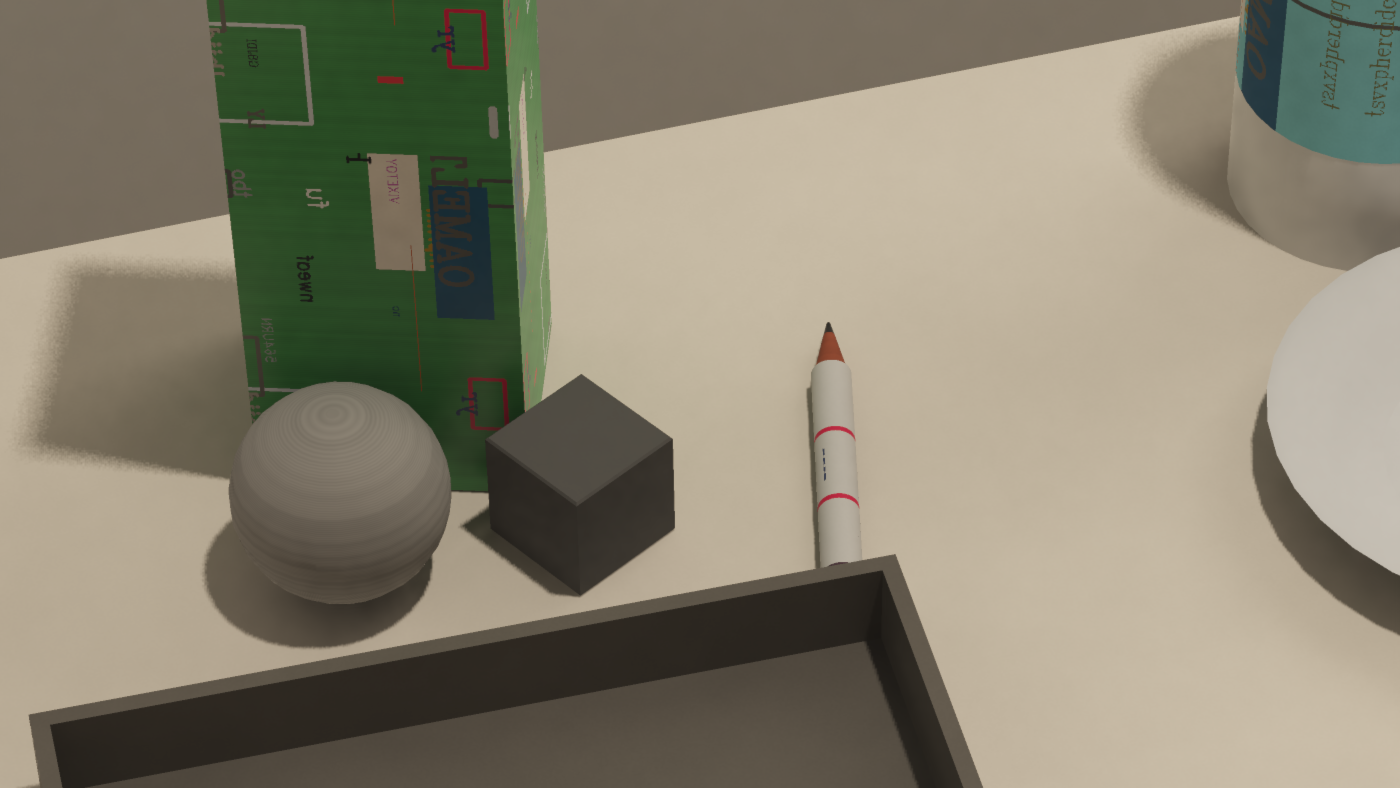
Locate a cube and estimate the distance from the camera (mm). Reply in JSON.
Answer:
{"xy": [580, 484], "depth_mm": 1248}

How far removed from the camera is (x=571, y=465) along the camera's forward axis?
4.111 feet

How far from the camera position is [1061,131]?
1394 millimetres

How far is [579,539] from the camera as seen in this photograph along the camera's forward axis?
125.2 cm

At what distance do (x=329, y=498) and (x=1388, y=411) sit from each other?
0.942 ft

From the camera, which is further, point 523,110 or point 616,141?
point 616,141

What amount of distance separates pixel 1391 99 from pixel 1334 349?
6.8cm

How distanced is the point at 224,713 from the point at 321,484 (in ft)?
0.205

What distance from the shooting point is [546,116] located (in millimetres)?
1709

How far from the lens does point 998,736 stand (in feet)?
4.038

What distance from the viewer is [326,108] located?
120.3 centimetres

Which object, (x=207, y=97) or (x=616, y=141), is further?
(x=207, y=97)

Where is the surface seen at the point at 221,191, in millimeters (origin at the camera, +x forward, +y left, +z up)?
(1691, 165, 70)

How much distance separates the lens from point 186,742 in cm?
121.6

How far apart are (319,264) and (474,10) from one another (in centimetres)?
9.6

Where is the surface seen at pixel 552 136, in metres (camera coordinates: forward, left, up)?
(1.716, 0.052, 0.090)

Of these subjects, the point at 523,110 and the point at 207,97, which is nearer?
the point at 523,110

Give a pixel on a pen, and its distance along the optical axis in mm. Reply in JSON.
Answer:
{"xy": [835, 456], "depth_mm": 1287}

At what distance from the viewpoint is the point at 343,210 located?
48.30 inches
